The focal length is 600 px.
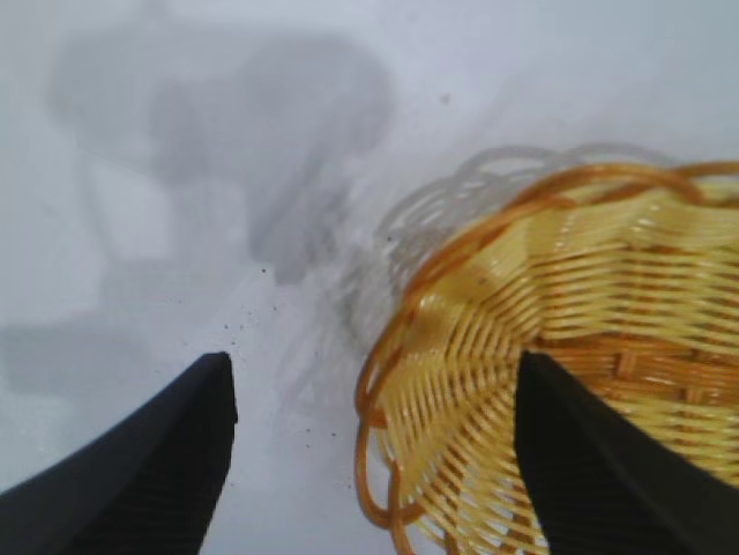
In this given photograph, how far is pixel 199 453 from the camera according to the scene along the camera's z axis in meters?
0.101

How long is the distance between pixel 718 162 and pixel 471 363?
96 millimetres

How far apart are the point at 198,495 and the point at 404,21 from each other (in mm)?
133

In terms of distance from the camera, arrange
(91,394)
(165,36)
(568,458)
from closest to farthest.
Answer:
(568,458) < (165,36) < (91,394)

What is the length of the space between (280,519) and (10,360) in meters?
0.100

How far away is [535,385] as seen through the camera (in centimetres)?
11.1

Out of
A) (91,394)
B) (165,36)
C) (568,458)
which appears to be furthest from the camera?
(91,394)

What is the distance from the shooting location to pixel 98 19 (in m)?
0.164

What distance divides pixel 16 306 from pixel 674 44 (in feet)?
0.690

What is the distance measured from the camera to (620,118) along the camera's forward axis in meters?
0.180

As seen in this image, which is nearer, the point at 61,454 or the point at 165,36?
the point at 165,36

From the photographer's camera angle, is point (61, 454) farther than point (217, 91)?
Yes

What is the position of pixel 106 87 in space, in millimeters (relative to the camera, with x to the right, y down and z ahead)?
(-76, -49, 168)

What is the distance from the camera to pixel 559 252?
15.7cm

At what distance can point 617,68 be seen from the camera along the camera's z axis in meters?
0.176

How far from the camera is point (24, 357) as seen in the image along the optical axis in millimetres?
185

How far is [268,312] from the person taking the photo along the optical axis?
7.34 inches

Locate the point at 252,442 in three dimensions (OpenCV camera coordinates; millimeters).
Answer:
(-41, 59, 197)

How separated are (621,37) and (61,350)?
19.2 cm

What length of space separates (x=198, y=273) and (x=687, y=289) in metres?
0.141

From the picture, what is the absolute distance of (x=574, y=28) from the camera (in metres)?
0.173

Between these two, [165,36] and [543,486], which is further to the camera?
[165,36]

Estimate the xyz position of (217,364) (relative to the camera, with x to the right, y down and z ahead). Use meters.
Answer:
(-0.030, 0.019, 0.112)
